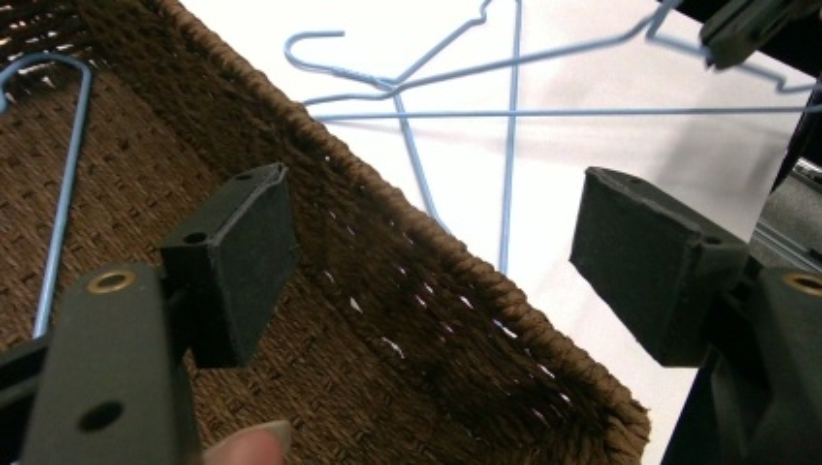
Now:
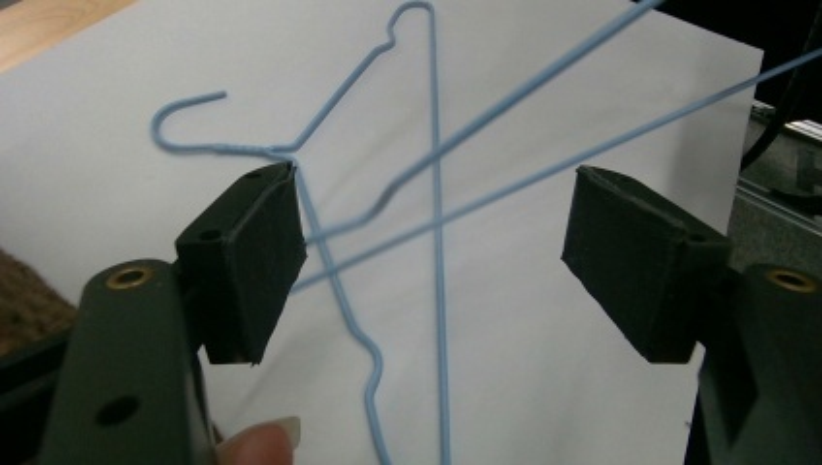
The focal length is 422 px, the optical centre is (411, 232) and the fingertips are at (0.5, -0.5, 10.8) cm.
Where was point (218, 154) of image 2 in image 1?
[336, 75]
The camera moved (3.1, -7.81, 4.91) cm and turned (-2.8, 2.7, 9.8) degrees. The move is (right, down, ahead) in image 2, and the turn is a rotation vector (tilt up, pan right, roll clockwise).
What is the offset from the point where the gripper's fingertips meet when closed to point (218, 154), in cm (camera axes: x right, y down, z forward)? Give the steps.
Same point in image 1: (336, 75)
Lens distortion: small
Without the rotation = (336, 75) rotated by (2.8, -2.7, -9.8) degrees = (285, 67)
Disparity in y = 67 - 154 = -87 px
Pixels from centre = 67 - 232 = -165 px
Depth = (focal length · move down - pixels from centre · move ahead) / disparity = (422 · (-7.81) - (-165) · 4.91) / (-87) = (-3295.82 - (-810.15)) / (-87) = -2485.67 / (-87) = 28.6 cm
Right of the camera ≈ -13.2 cm
Down from the camera ≈ -5.4 cm
From the fingertips = (right, down, depth) - fingertips = (-13.2, -5.4, 28.6) - (0.5, -0.5, 10.8) = (-13.7, -4.9, 17.8) cm
Would closing now pinch that exact spot? no
